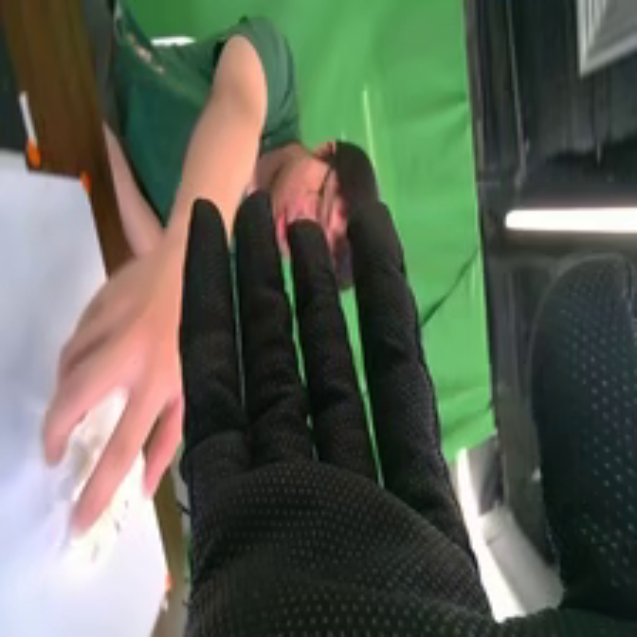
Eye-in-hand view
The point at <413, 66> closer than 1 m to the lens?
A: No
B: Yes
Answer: A
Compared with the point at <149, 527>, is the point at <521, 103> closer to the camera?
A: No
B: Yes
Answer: A
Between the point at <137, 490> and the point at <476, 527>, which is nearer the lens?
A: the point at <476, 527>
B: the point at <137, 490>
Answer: B
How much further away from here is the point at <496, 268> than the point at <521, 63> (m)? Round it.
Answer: 0.3 m.
